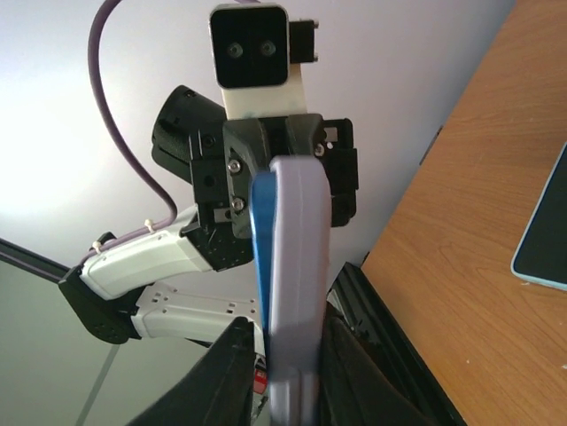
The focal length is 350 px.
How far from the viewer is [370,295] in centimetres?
59.0

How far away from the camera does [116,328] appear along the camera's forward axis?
0.440 metres

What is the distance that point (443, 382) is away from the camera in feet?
1.160

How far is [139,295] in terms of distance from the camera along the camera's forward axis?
45.7cm

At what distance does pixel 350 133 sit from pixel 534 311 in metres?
0.235

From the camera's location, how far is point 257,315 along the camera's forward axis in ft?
1.435

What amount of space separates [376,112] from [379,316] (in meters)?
0.395

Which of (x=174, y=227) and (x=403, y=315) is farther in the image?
(x=403, y=315)

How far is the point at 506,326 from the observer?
316 millimetres

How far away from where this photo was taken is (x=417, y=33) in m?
0.659

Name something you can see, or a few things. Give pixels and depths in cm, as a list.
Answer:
- case [303,231]: 7.4 cm

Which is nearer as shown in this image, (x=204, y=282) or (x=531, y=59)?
(x=531, y=59)

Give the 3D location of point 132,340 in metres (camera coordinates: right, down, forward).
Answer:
(-0.366, 0.313, 0.835)

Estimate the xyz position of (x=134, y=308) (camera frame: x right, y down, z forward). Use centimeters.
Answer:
(-19.1, 12.4, 44.3)

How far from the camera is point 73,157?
0.699 meters

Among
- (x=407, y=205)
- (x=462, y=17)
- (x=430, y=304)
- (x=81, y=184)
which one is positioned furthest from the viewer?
(x=81, y=184)

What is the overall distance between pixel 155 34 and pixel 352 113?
0.403 m

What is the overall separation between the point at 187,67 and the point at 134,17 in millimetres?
127
